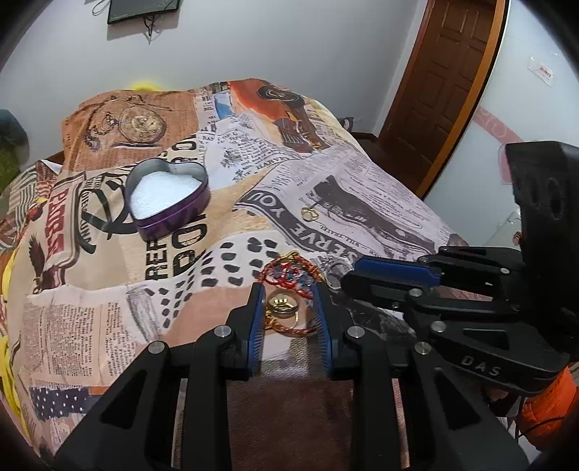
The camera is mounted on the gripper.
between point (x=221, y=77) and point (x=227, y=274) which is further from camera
point (x=221, y=77)
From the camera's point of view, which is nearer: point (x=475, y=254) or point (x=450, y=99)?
point (x=475, y=254)
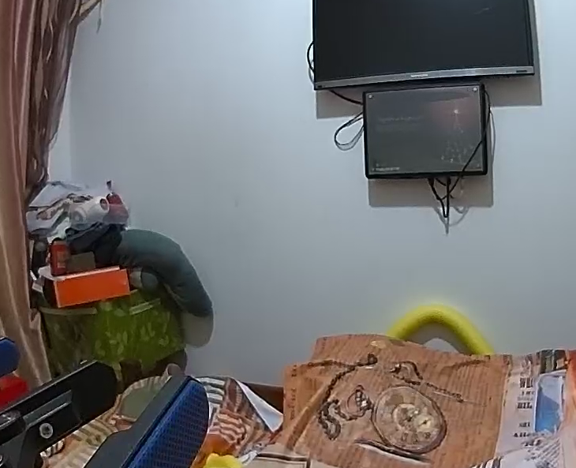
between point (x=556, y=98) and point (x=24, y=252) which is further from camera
point (x=24, y=252)
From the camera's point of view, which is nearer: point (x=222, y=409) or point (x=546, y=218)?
point (x=222, y=409)
